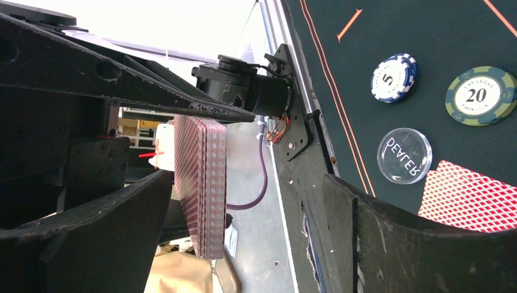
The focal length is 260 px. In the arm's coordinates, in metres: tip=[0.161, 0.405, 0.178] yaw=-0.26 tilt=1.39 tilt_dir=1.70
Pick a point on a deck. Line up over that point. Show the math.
Deck: at (201, 183)
Where the gripper would land: (245, 176)
Gap right in the picture: about 0.028 m, after correcting for the viewing angle (in raw pixels, the point is left of the landing spot)
Gap up in the picture: about -0.008 m
Picture right, in the arm's axes = (cos(yaw), sin(yaw)) = (cos(-0.26), sin(-0.26)) = (0.966, -0.257)
Picture up, in the arm's axes = (-sin(yaw), cos(yaw)) = (0.257, 0.966)
Move = gap right * picture right + gap up * picture up = 0.028 * (0.966, -0.257) + (-0.008) * (0.257, 0.966) = (0.025, -0.015) m
Goal = tip + move = (0.161, 0.405) + (0.025, -0.015) = (0.186, 0.390) m
Distance to move = sqrt(0.025^2 + (-0.015)^2) = 0.029 m
Already lined up (within 0.02 m)? 0.029 >= 0.02, so no
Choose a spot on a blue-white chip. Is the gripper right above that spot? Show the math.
Blue-white chip: at (394, 77)
Where the gripper would land: (245, 176)
Gap right in the picture: about 0.001 m
Gap up in the picture: about 0.098 m
Picture right, in the arm's axes = (cos(yaw), sin(yaw)) = (cos(-0.26), sin(-0.26)) = (0.966, -0.257)
Picture up, in the arm's axes = (-sin(yaw), cos(yaw)) = (0.257, 0.966)
Move = gap right * picture right + gap up * picture up = 0.001 * (0.966, -0.257) + 0.098 * (0.257, 0.966) = (0.026, 0.094) m
Goal = tip + move = (0.161, 0.405) + (0.026, 0.094) = (0.187, 0.499) m
Distance to move = sqrt(0.026^2 + 0.094^2) = 0.098 m
Lined up (within 0.02 m)? 0.098 >= 0.02, so no
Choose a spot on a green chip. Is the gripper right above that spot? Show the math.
Green chip: at (480, 95)
Where the gripper would land: (245, 176)
Gap right in the picture: about 0.056 m
Gap up in the picture: about 0.057 m
Picture right, in the arm's axes = (cos(yaw), sin(yaw)) = (cos(-0.26), sin(-0.26)) = (0.966, -0.257)
Picture up, in the arm's axes = (-sin(yaw), cos(yaw)) = (0.257, 0.966)
Move = gap right * picture right + gap up * picture up = 0.056 * (0.966, -0.257) + 0.057 * (0.257, 0.966) = (0.069, 0.041) m
Goal = tip + move = (0.161, 0.405) + (0.069, 0.041) = (0.230, 0.446) m
Distance to move = sqrt(0.069^2 + 0.041^2) = 0.080 m
Lined up (within 0.02 m)? 0.080 >= 0.02, so no
